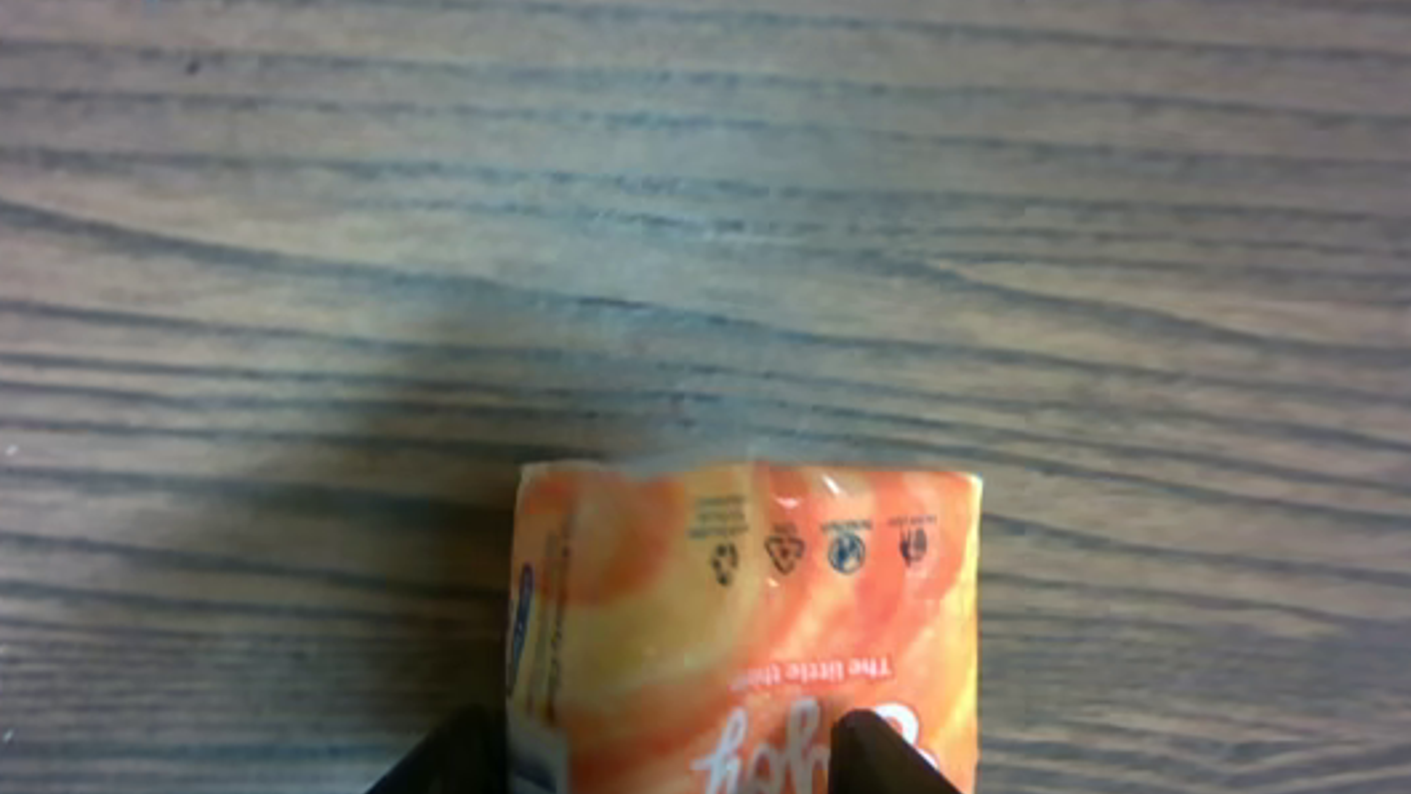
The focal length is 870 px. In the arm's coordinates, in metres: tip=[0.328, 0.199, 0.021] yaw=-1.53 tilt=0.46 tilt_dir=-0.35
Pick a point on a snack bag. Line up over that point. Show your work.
Snack bag: at (746, 590)
Where the gripper would land: (675, 753)
Error right in the image ≈ 0.006 m
Error up in the image ≈ 0.020 m
Image right, in the arm's axes = (cos(yaw), sin(yaw)) = (cos(-1.53), sin(-1.53)) = (0.041, -0.999)
Image up, in the arm's axes = (-sin(yaw), cos(yaw)) = (0.999, 0.041)
Move = error right · image right + error up · image up = 0.006 · (0.041, -0.999) + 0.020 · (0.999, 0.041) = (0.020, -0.005) m
Goal = tip + move = (0.328, 0.199) + (0.020, -0.005) = (0.348, 0.194) m
Distance to move = √(0.020² + (-0.005)²) = 0.021 m
Lined up before moving (within 0.02 m)? 0.021 ≥ 0.02, so no
